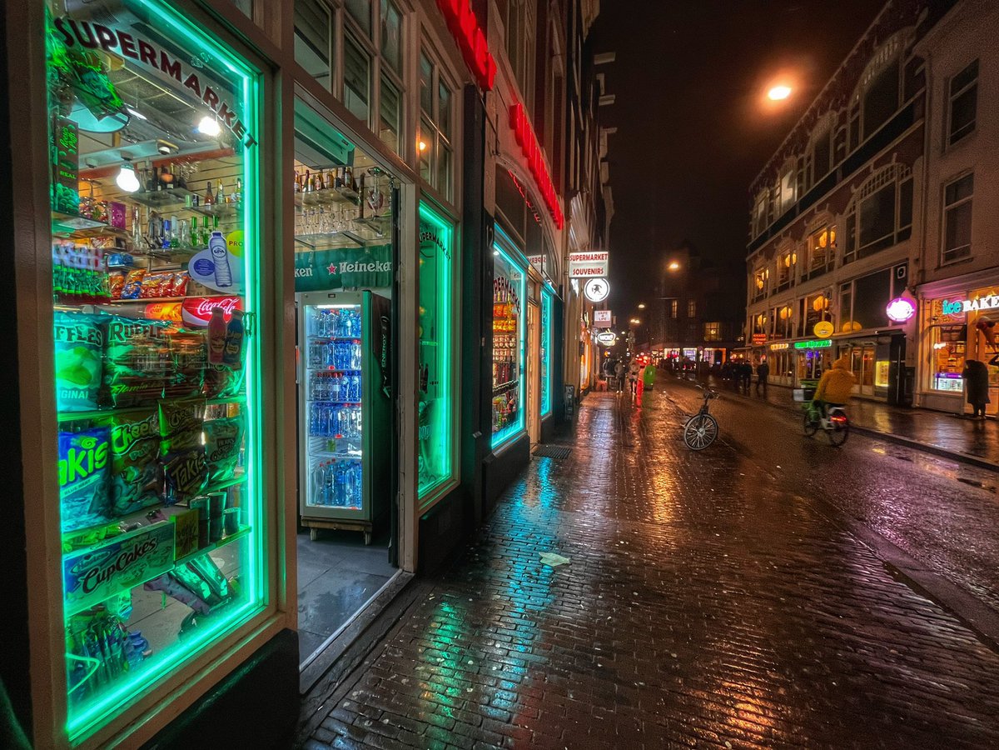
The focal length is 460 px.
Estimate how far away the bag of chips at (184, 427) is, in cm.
221.1
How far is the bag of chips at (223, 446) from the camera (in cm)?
241.0
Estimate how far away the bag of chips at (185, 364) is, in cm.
224.8
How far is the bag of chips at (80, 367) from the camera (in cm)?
179.6
